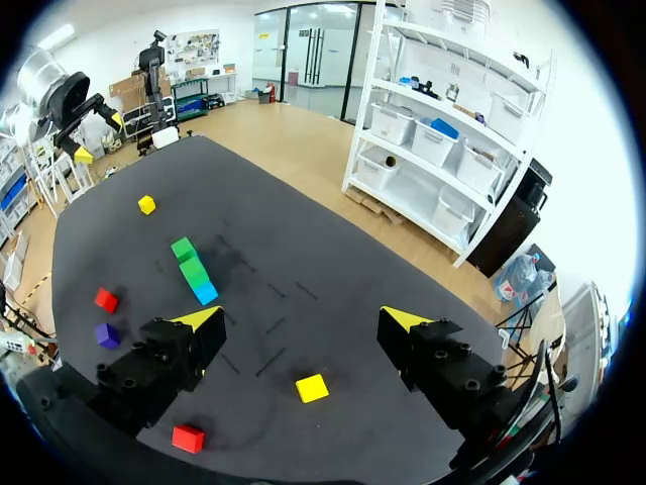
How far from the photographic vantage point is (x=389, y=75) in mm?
1296

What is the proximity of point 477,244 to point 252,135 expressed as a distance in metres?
2.617

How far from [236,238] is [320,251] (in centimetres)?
15.8

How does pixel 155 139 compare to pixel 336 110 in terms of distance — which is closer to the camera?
pixel 155 139

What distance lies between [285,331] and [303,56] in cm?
396.2

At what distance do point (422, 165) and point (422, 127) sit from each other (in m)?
0.243

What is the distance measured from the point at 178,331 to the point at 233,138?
2.743 m

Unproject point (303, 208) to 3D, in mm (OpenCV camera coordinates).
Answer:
(-13, -58, 461)

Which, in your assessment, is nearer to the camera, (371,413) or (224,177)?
(371,413)

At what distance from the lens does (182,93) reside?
9.470 ft

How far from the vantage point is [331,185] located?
1.819 m

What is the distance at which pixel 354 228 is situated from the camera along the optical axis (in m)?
0.435

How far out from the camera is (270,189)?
1.630 feet

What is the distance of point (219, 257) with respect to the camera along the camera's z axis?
1.159ft

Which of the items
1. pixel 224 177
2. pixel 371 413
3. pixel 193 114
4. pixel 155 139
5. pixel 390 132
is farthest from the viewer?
pixel 193 114

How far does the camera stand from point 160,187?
47.3 cm

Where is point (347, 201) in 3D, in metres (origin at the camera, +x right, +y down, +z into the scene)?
(0.308, -0.272, 1.685)

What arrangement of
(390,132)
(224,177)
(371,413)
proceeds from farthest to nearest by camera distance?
1. (390,132)
2. (224,177)
3. (371,413)

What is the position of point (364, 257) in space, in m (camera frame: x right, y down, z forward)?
(0.103, 0.040, 0.387)

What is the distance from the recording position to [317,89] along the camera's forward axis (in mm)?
3014

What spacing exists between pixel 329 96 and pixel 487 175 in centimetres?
293.2

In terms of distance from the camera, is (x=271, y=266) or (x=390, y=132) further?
(x=390, y=132)

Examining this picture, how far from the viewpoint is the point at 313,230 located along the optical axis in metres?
0.420
